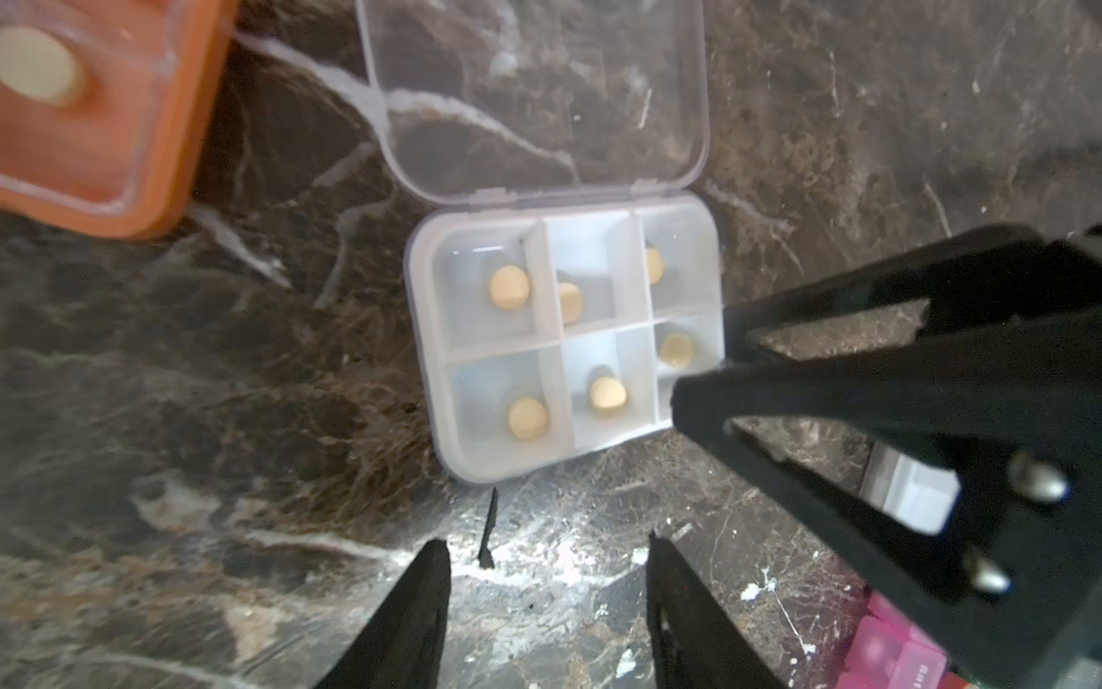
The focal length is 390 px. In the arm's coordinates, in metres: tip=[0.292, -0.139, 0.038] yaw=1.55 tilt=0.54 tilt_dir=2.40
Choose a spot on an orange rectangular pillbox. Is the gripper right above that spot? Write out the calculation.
Orange rectangular pillbox: pixel (90, 119)
Where the gripper would land: (512, 508)
Error right in the picture ≈ -0.088 m
Error up in the picture ≈ 0.094 m
Picture right, in the arm's axes = (cos(yaw), sin(yaw)) = (cos(1.55), sin(1.55)) = (0.021, 1.000)
Picture up, in the arm's axes = (-sin(yaw), cos(yaw)) = (-1.000, 0.021)
Move = error right × picture right + error up × picture up = -0.088 × (0.021, 1.000) + 0.094 × (-1.000, 0.021) = (-0.096, -0.086) m
New position = tip + move = (0.292, -0.139) + (-0.096, -0.086) = (0.196, -0.225) m
Distance to move = √((-0.096)² + (-0.086)²) = 0.129 m
Lined up (within 0.02 m)? 0.129 ≥ 0.02, so no
